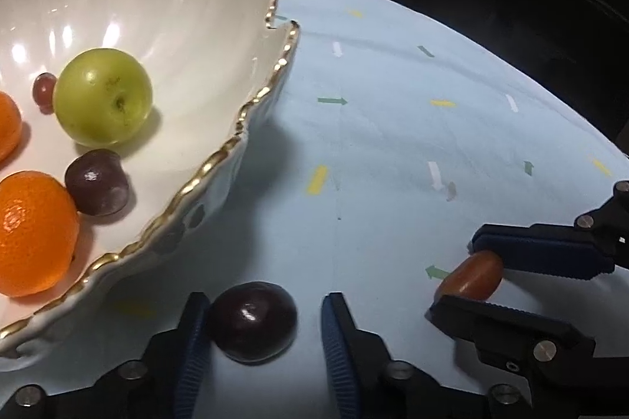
comparing the green fruit at [104, 88] and the dark purple fruit at [252, 320], the one that's actually smaller is the dark purple fruit.
The dark purple fruit at [252, 320] is the target; the vertical direction the green fruit at [104, 88] needs to travel in the image is down.
Taking the green fruit at [104, 88] as reference, the dark purple fruit at [252, 320] appears on the right side in the photo.
